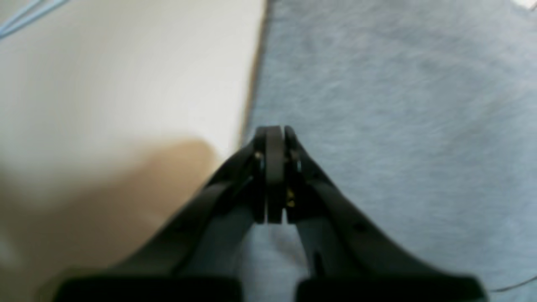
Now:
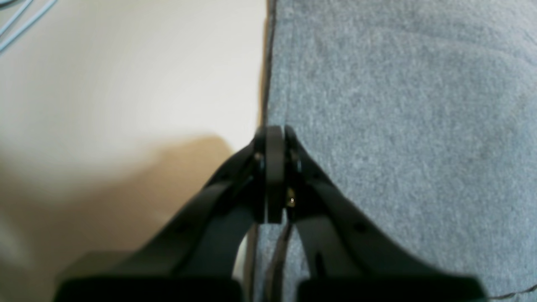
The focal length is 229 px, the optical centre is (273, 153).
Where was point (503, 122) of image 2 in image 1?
[473, 123]
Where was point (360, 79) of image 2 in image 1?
[342, 75]
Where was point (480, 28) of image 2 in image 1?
[459, 39]
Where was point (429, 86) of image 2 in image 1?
[405, 86]
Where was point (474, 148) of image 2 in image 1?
[442, 145]
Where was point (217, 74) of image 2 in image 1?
[214, 61]
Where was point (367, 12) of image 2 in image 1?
[353, 18]
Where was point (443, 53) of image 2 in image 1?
[420, 59]
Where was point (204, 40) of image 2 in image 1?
[206, 31]
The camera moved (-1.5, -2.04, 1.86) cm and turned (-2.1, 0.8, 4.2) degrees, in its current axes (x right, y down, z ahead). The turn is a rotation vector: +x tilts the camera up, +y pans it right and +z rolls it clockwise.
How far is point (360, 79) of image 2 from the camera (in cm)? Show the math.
Same point in image 1: (342, 75)
Lens distortion: small
Corrected for the turn = (342, 75) rotated by (2.1, -0.8, -4.2) degrees = (333, 61)
Shift in x = 333 - 360 = -27 px
Pixels from centre = 333 - 273 = 60 px
Depth = (focal length * move right - pixels from centre * move ahead) / shift = (229 * (-1.5) - 60 * 1.86) / (-27) = (-343.5 - 111.6) / (-27) = -455.1 / (-27) = 16.9 cm
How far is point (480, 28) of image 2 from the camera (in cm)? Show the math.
Same point in image 1: (459, 39)
Lens distortion: too large to triangulate
Estimated depth ~ 19.1 cm
